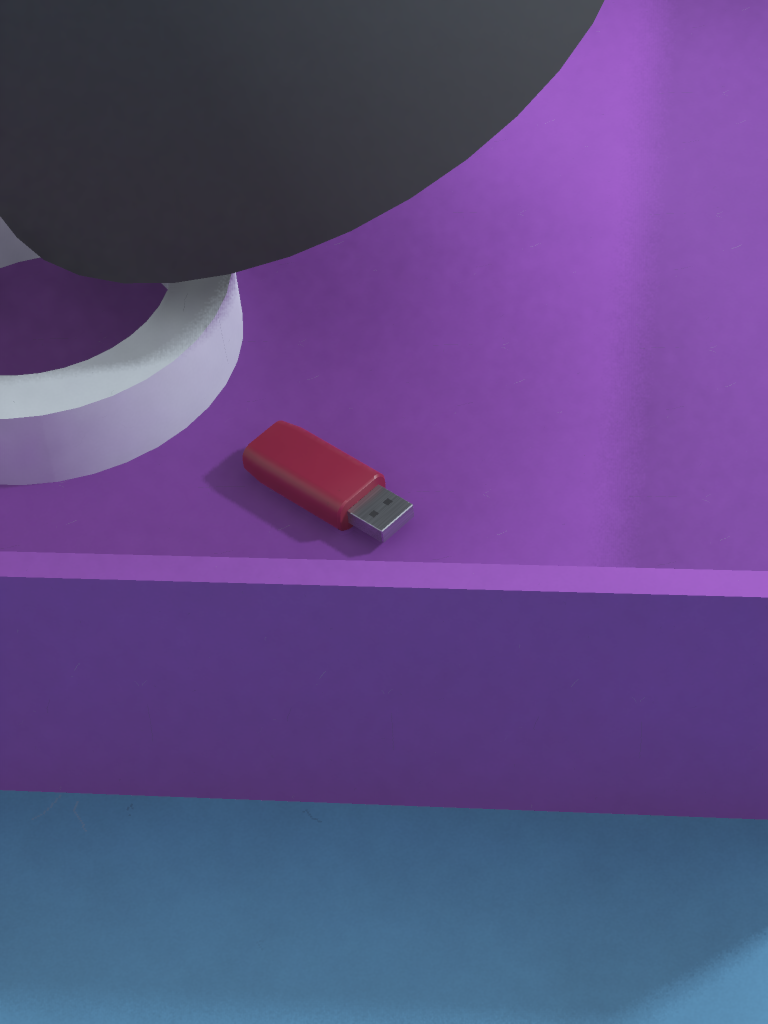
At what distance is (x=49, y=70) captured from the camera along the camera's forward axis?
2.109 ft

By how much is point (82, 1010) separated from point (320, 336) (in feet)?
0.72

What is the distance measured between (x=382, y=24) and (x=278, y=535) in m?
0.13

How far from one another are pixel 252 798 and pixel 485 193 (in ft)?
0.73

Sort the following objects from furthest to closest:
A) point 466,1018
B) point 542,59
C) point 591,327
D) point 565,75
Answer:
point 565,75
point 591,327
point 542,59
point 466,1018

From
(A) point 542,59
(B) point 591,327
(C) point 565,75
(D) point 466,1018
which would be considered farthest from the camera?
(C) point 565,75

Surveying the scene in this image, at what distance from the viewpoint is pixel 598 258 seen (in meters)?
0.76

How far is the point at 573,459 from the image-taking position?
0.70 meters

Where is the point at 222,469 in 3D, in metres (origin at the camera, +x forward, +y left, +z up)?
(0.711, 0.042, 0.011)

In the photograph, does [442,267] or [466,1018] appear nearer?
[466,1018]

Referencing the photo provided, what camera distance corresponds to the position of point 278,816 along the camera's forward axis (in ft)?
2.08

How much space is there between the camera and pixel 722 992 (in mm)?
590

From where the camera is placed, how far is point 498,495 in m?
0.70

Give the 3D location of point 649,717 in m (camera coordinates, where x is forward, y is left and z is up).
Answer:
(0.600, -0.058, -0.045)

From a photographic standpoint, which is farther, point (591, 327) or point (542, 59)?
point (591, 327)

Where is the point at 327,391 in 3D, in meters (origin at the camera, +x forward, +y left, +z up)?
(0.728, 0.015, 0.032)

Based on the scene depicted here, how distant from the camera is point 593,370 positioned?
28.55 inches

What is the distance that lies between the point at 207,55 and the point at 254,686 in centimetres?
14.9

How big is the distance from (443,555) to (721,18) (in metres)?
0.23

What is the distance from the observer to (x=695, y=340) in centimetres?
73.0

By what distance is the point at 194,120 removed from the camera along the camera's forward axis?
0.65 m

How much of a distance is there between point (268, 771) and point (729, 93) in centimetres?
28.3
